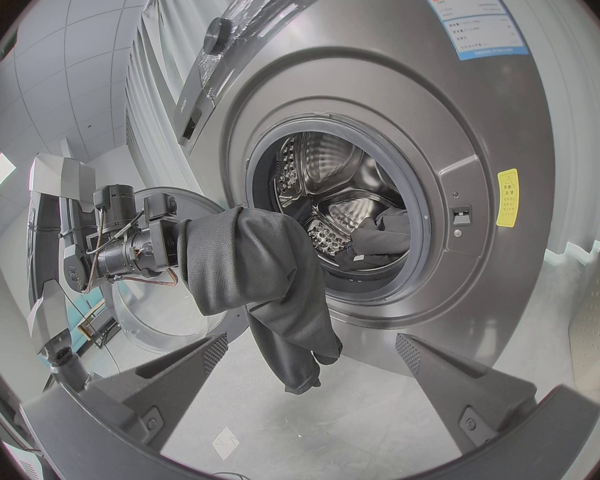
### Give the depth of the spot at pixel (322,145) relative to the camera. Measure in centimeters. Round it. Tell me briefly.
Close to 50 centimetres.

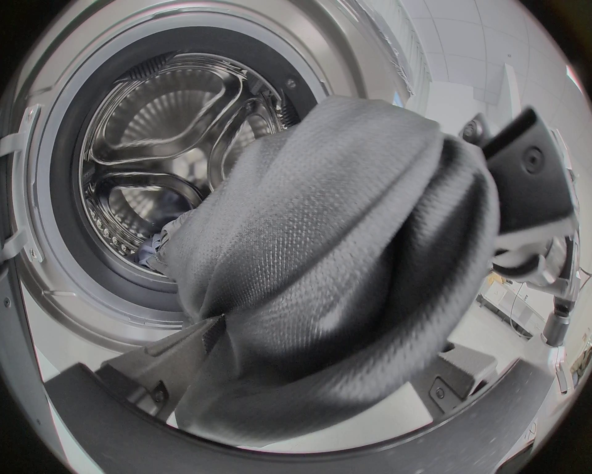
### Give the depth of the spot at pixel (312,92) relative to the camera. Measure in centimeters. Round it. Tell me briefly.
Close to 13 centimetres.

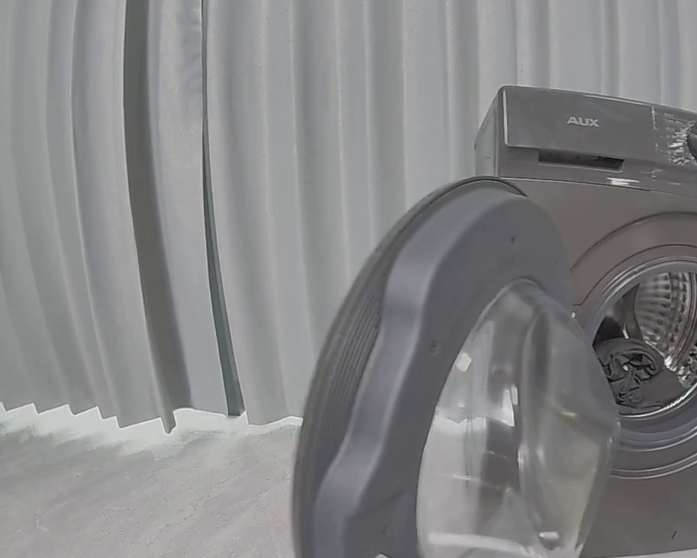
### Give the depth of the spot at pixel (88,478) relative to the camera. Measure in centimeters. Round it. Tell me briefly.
Close to 101 centimetres.

